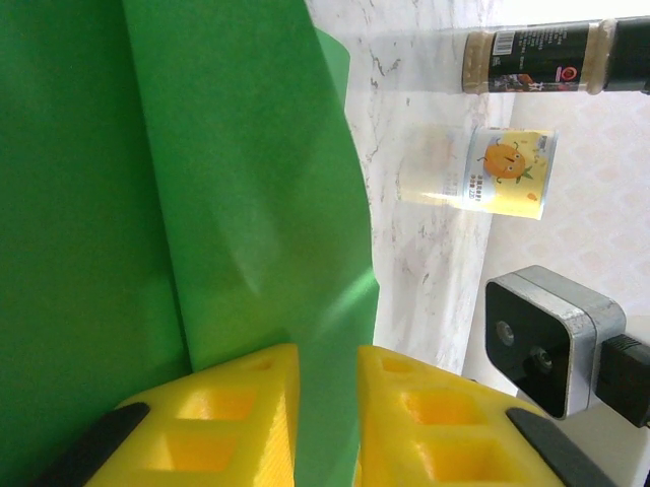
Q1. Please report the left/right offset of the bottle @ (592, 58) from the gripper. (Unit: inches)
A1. 5.7 in to the right

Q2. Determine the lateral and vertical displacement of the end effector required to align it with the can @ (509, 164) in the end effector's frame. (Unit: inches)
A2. 5.5 in to the right, then 1.1 in down

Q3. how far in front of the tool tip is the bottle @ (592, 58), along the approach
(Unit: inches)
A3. 6.9 in

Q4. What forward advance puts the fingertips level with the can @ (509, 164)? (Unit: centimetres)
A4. 23.4 cm

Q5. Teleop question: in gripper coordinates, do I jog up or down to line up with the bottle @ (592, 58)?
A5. up

